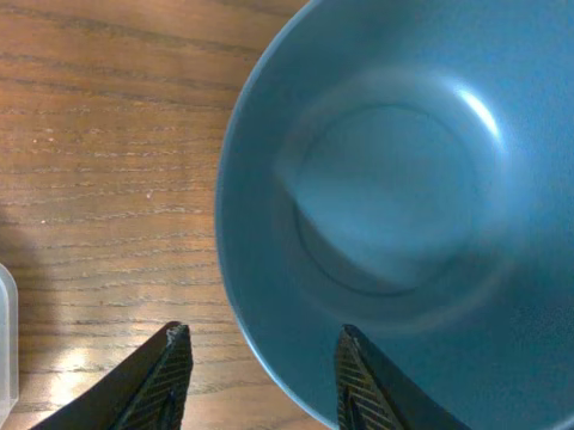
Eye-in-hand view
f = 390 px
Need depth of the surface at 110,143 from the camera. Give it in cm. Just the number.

17.1

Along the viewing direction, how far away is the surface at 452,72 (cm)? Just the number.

17.5

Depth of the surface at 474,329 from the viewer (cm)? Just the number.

17.7

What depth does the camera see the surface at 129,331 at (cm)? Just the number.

17.7

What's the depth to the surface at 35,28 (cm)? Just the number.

16.0

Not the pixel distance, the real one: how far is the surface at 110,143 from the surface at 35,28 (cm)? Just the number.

5.9

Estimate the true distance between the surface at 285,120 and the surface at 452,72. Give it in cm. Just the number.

7.8

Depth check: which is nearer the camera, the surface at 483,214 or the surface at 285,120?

surface at 285,120

